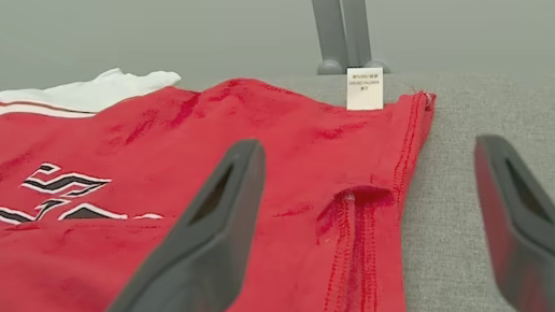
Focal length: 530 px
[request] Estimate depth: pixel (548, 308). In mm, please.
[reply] 72 millimeters
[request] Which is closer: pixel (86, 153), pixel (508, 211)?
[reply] pixel (508, 211)
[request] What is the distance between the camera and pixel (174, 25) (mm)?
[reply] 816 millimeters
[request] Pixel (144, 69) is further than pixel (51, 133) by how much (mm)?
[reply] 455 millimeters
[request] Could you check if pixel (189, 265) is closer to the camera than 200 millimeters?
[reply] yes
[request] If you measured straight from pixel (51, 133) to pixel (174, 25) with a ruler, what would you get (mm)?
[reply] 432 millimeters
